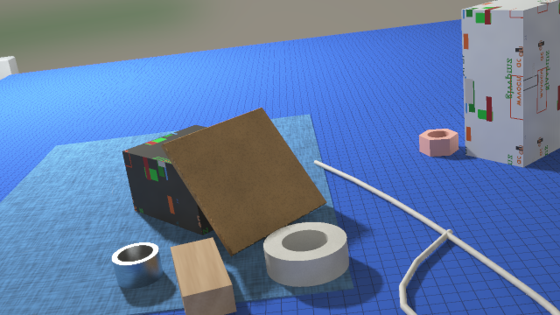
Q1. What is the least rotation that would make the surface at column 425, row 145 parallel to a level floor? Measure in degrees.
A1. 90 degrees

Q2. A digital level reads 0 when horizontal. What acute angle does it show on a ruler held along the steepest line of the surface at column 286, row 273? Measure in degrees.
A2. 90 degrees

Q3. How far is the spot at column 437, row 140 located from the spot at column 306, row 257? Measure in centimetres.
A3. 25 centimetres

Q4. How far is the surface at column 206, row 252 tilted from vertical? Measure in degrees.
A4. 90 degrees

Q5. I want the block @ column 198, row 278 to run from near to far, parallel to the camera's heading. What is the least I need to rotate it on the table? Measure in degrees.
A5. 13 degrees

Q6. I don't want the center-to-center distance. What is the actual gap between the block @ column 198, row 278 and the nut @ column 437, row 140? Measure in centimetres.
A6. 25 centimetres

